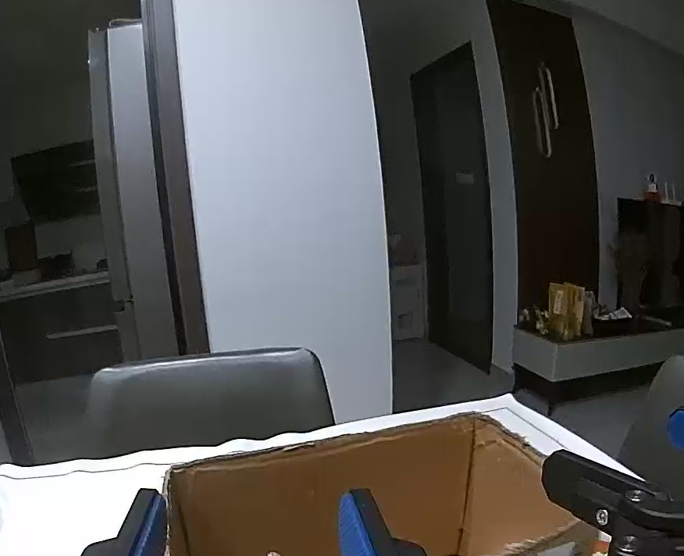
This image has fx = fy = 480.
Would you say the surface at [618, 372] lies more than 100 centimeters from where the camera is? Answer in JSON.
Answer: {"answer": true}
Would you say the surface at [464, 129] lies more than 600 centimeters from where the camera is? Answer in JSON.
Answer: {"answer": false}
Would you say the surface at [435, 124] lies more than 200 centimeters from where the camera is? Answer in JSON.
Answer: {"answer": true}
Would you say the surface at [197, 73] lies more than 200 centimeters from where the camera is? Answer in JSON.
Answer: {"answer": false}
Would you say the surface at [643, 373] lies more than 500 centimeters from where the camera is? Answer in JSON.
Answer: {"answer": false}
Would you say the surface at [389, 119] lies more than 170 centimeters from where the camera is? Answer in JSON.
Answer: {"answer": true}
